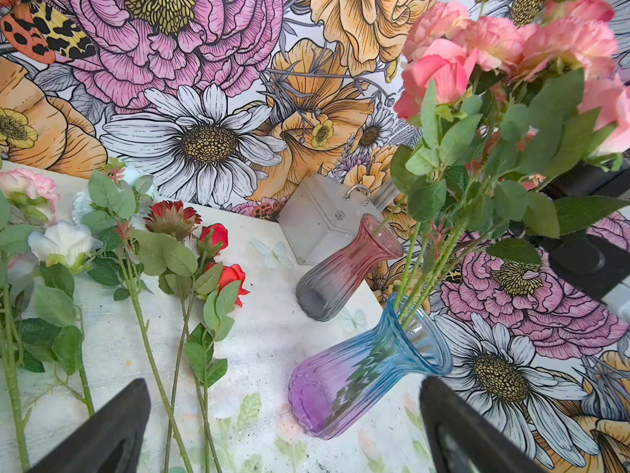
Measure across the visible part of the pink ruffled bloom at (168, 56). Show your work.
Physical size ≈ 25.6 cm
Opposite edges: (94, 56), (269, 56)
Size in the image = 269 - 94 = 175 px
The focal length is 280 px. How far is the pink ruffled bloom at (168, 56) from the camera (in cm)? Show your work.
Distance = focal length · physical size / size in the image = 280 · 25.6 / 175 = 41.0 cm
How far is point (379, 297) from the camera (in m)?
0.877
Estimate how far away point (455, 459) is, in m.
0.081
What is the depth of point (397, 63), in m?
0.580
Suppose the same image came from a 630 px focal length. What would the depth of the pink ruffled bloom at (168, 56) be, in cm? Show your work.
Distance = focal length · physical size / size in the image = 630 · 25.6 / 175 = 92.2 cm
